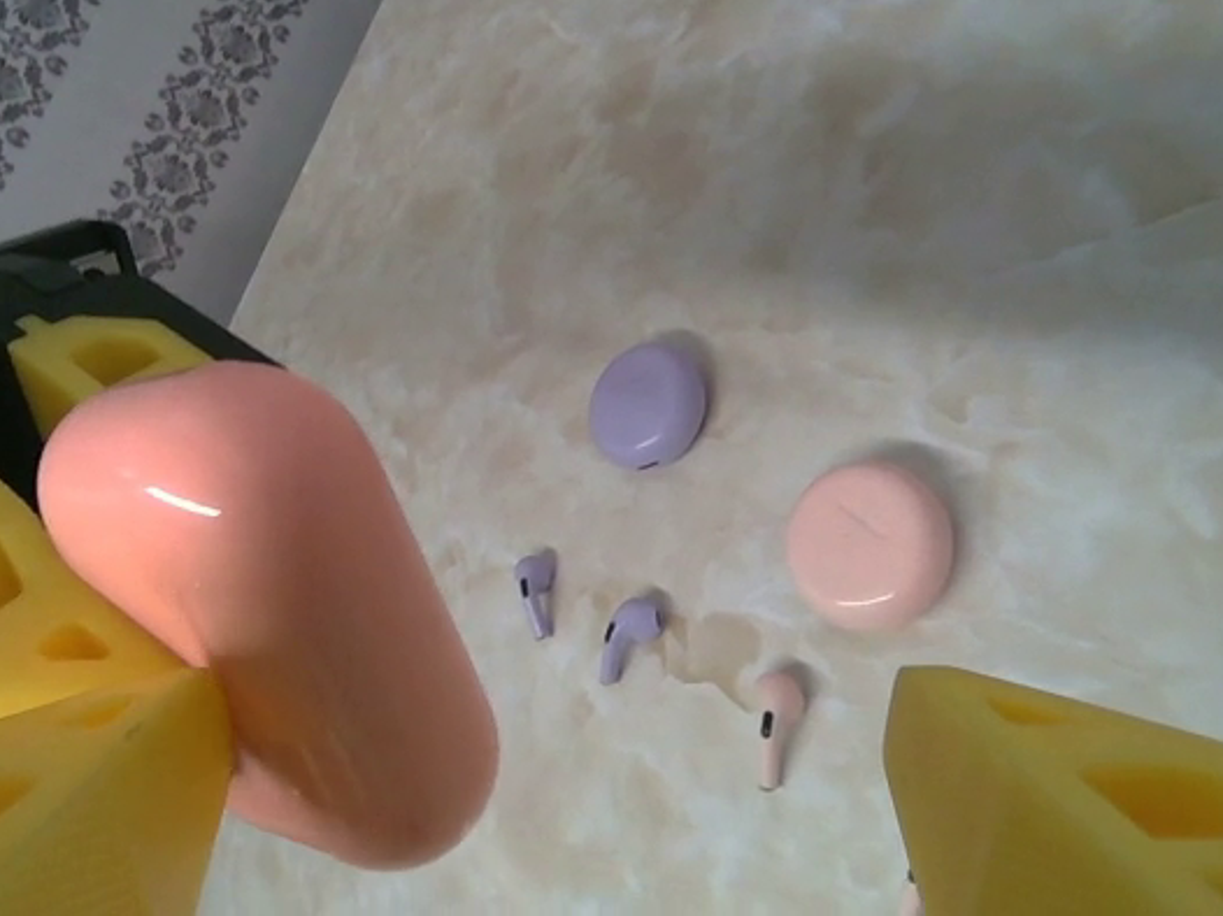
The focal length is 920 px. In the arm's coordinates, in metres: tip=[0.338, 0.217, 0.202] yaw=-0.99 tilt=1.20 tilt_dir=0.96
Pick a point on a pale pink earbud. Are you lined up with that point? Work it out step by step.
Pale pink earbud: pixel (782, 700)
Spot straight below the gripper: (1118, 856)
Gap right in the image ≈ -0.075 m
Gap up in the image ≈ 0.046 m
Image right, in the arm's axes = (cos(yaw), sin(yaw)) = (cos(-0.99), sin(-0.99)) = (0.549, -0.836)
Image up, in the arm's axes = (-sin(yaw), cos(yaw)) = (0.836, 0.549)
Move = gap right * image right + gap up * image up = -0.075 * (0.549, -0.836) + 0.046 * (0.836, 0.549) = (-0.003, 0.088) m
Goal = tip + move = (0.338, 0.217) + (-0.003, 0.088) = (0.335, 0.305) m
Length of the move = sqrt((-0.003)^2 + 0.088^2) = 0.088 m
Lined up (within 0.02 m)? 0.088 >= 0.02, so no
